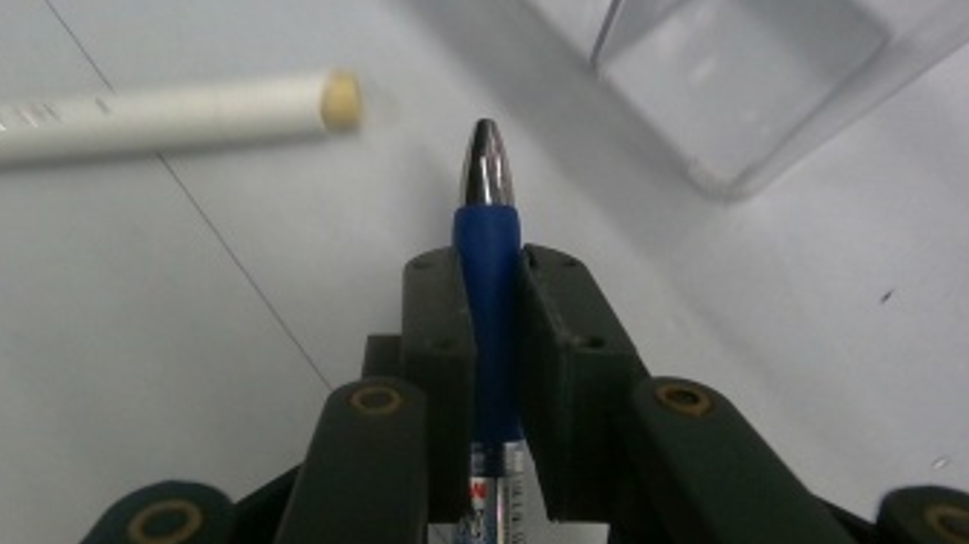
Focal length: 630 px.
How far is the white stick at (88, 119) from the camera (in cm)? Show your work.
Actual size ≈ 1.2 cm
Opposite edges: (87, 97), (92, 154)
Size in pixels = √((92 − 87)² + (154 − 97)²) = 57 px
Distance from the camera = focal length × actual size / size in pixels = 630 × 1.2 / 57 = 13.3 cm
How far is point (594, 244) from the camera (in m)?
0.13
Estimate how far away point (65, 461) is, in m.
0.12
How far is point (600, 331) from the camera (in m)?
0.08
